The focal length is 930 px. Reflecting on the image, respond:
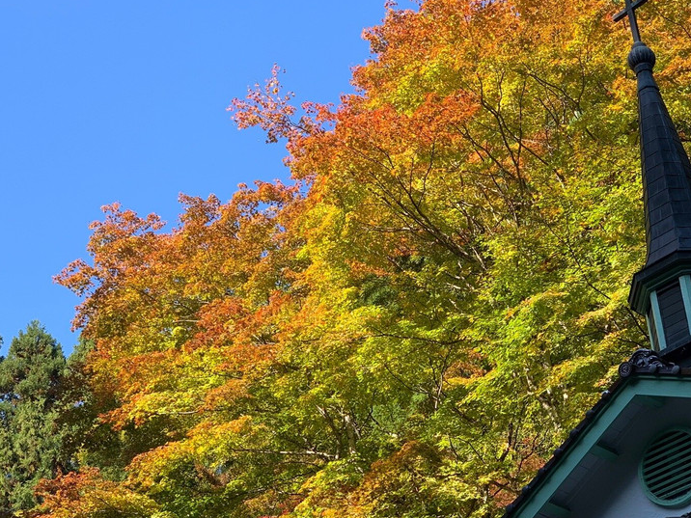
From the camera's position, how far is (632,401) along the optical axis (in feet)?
26.3

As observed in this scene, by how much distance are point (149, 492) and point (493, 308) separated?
7.74 meters

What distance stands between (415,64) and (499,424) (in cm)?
788

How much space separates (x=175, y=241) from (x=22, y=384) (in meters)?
7.11

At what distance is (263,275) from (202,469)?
4.47 meters

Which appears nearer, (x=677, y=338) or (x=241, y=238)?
(x=677, y=338)

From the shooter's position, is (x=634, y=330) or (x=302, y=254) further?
(x=302, y=254)

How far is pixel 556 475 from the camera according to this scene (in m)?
8.04

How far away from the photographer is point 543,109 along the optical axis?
16.7 m

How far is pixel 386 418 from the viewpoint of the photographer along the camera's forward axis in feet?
54.6

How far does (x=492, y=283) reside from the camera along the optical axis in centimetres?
1404

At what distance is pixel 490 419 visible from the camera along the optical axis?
13.7m

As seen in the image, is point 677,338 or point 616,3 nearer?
point 677,338

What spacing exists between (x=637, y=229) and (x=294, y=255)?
28.6ft

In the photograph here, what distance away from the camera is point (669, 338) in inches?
371

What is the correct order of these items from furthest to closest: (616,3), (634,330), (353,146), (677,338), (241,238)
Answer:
(241,238) → (616,3) → (353,146) → (634,330) → (677,338)

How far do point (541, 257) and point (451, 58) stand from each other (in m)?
5.09

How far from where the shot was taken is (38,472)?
24.0 meters

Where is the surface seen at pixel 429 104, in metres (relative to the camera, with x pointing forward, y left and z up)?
(16.14, -1.48, 2.71)

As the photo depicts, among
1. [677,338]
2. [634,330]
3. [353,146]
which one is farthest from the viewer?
[353,146]

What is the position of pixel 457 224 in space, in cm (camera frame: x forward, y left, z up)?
(1659, -202, 62)

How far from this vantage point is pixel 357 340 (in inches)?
580

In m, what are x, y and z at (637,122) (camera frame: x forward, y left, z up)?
(14.94, -4.77, 2.22)
